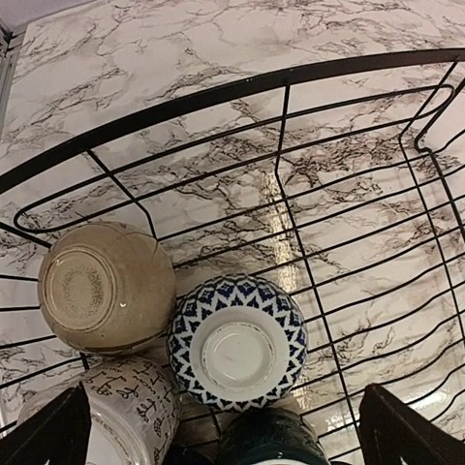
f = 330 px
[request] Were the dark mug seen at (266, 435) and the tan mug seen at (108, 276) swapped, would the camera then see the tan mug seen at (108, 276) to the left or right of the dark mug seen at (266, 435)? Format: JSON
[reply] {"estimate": "right"}
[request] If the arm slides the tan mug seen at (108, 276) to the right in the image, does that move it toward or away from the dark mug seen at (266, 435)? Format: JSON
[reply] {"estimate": "toward"}
